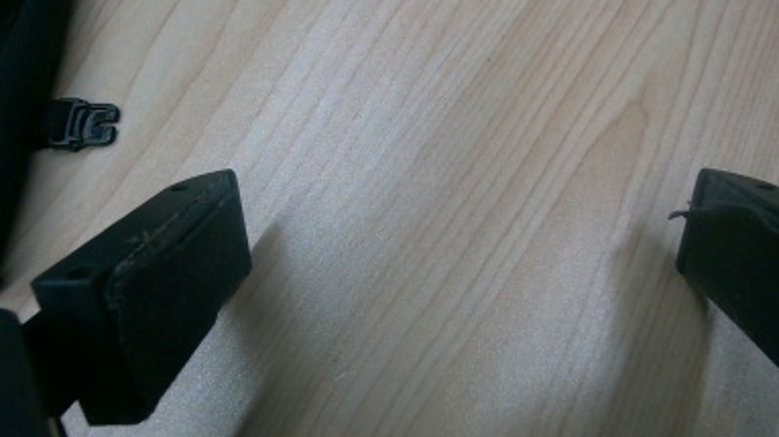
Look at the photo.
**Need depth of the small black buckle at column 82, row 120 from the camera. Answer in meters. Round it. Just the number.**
0.11

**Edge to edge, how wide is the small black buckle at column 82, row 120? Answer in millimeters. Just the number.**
17

